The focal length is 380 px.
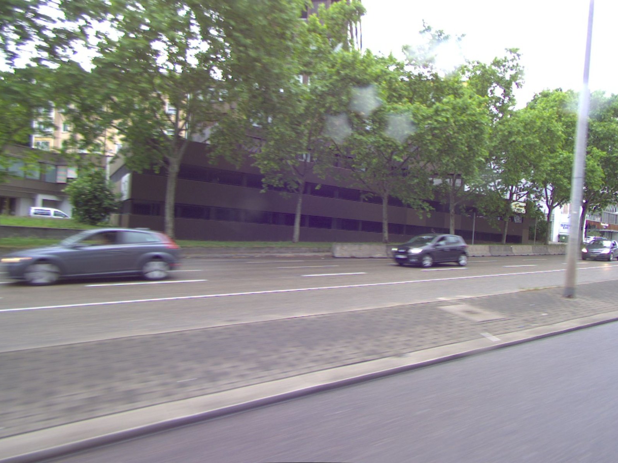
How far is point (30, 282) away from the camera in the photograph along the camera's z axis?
30.3 ft

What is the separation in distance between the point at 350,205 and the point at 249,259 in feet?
59.2

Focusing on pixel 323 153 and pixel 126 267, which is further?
pixel 323 153

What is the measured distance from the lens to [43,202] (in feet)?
134

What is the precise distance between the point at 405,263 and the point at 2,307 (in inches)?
570

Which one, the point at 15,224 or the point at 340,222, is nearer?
the point at 15,224

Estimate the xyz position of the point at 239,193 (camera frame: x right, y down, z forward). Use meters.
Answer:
(-5.21, -2.71, 28.40)

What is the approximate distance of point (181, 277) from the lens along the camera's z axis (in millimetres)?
10670

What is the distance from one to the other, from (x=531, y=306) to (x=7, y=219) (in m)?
26.3

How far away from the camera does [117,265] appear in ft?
33.5

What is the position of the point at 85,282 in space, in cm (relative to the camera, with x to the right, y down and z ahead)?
(-571, 124, 971)

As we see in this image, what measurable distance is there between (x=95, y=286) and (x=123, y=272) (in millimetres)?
1323

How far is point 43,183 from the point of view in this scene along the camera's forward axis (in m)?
39.6

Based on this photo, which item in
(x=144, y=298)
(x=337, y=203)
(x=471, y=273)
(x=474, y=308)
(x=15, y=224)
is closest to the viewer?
(x=474, y=308)

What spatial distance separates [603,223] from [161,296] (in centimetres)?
8907

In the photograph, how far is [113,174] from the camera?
33.4 meters

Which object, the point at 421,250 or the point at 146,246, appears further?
the point at 421,250

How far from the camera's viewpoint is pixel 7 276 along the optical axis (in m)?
10.3

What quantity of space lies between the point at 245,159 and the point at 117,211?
38.4 ft

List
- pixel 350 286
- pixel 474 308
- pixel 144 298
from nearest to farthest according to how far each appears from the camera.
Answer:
pixel 474 308 < pixel 144 298 < pixel 350 286

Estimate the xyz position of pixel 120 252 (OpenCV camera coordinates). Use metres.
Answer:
(-5.07, 0.55, 10.22)

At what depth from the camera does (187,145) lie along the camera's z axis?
86.2ft

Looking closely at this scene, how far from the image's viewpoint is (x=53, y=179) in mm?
40386
